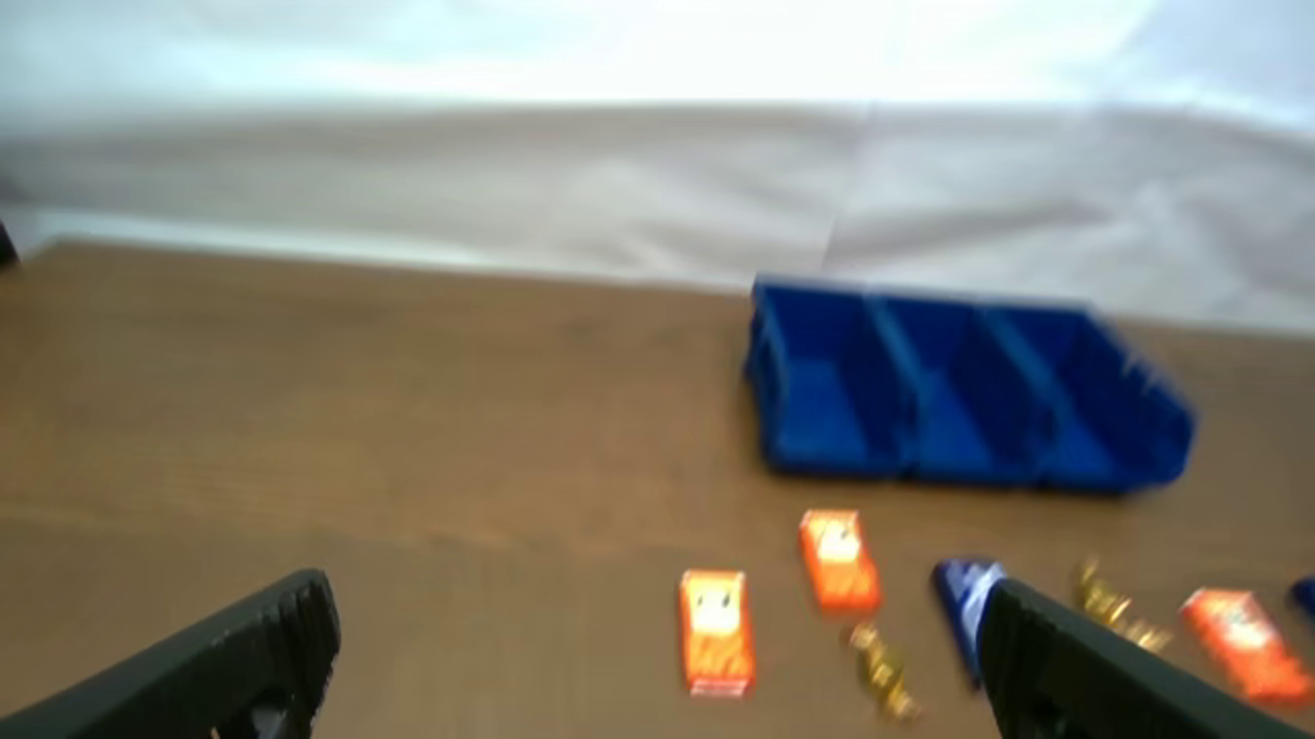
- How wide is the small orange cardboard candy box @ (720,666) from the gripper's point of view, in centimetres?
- roughly 3.9 centimetres
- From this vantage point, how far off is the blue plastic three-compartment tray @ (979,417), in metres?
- Depth: 0.544 metres.
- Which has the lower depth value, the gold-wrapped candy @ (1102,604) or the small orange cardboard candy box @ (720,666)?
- That's the small orange cardboard candy box.
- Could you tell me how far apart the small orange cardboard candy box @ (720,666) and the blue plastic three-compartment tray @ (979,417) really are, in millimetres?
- I get 322 millimetres.
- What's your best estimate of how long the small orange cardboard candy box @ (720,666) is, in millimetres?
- Approximately 71 millimetres.
